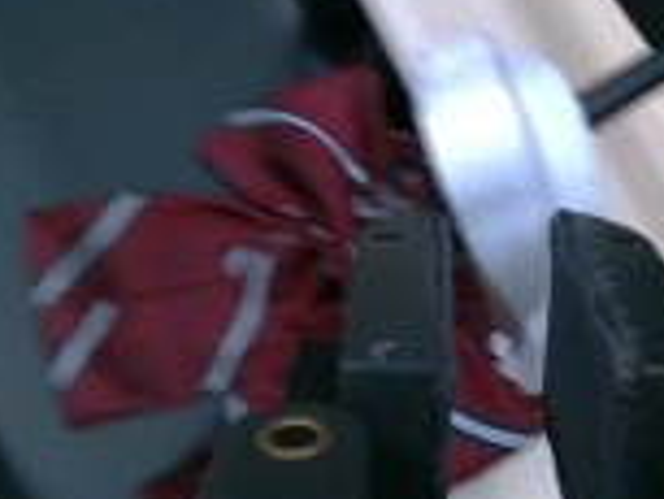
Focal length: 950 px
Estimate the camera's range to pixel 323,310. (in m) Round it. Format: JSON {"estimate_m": 0.26}
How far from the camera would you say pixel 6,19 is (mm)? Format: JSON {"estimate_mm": 299}
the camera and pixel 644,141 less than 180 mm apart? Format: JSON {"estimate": false}
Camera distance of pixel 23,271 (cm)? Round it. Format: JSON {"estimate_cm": 28}
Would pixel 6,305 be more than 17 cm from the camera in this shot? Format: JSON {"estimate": true}
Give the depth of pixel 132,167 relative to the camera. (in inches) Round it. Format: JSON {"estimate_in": 11}
